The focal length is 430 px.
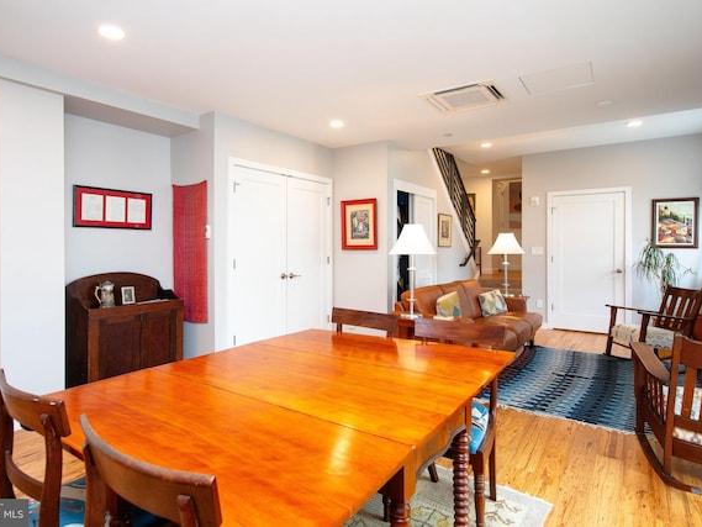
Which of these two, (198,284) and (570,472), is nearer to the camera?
(570,472)

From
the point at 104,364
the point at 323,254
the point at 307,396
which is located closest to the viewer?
the point at 307,396

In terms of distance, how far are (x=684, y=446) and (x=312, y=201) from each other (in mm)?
3726

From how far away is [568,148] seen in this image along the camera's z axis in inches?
244

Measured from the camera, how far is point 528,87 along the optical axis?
3.24 meters

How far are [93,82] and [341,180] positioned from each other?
268 cm

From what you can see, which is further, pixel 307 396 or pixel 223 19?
pixel 223 19

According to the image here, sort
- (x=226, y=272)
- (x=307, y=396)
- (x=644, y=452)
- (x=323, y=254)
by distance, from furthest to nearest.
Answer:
(x=323, y=254), (x=226, y=272), (x=644, y=452), (x=307, y=396)

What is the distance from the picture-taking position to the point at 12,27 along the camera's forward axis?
7.52 ft

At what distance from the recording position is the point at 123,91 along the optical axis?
325 cm

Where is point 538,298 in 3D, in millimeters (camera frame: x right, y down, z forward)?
(2801, 518, 6531)

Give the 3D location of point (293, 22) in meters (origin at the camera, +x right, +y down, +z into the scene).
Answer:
(-0.31, -1.29, 2.30)

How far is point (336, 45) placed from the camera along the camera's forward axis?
2545 millimetres

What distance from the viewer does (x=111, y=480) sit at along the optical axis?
2.48 feet

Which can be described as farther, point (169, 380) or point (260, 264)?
point (260, 264)

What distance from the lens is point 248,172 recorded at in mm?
4042

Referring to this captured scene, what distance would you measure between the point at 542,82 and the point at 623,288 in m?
3.93

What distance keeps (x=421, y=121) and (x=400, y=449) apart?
3562 mm

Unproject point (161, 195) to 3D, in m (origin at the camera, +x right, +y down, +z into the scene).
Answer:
(-1.80, -0.64, 4.01)

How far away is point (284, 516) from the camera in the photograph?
2.51 feet

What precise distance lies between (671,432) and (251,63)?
316 centimetres

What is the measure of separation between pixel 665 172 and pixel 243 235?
5.40 meters

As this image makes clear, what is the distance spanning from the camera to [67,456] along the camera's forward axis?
99.5 inches
